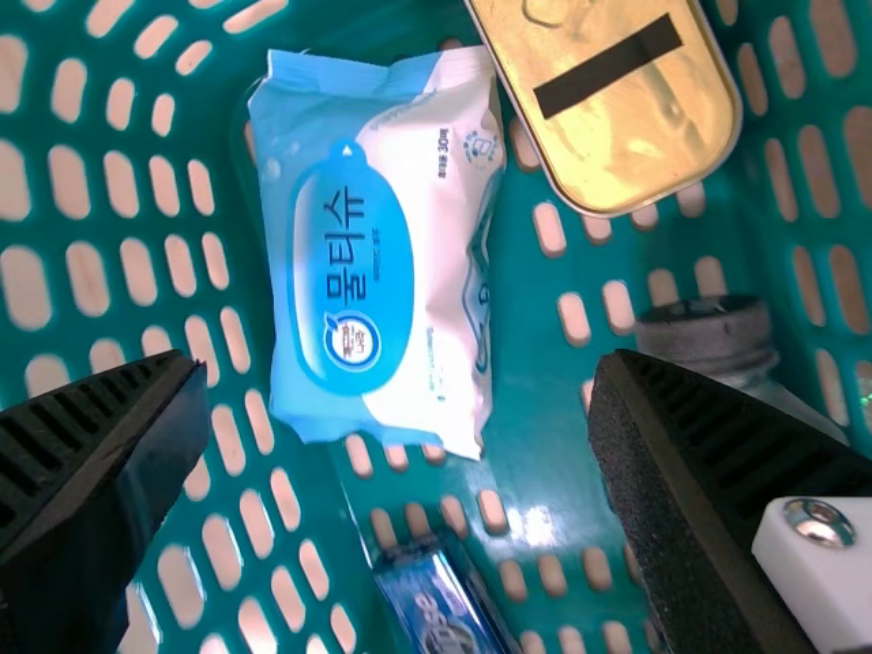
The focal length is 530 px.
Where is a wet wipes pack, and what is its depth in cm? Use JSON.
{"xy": [383, 160], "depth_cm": 16.5}
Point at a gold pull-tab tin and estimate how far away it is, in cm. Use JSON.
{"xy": [624, 94], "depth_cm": 15.5}
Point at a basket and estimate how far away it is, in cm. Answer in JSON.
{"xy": [131, 232], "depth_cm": 17.7}
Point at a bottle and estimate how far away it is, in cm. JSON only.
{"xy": [715, 337], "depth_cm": 15.6}
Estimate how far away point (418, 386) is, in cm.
17.9
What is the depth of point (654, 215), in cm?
20.5
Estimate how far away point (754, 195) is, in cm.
18.1
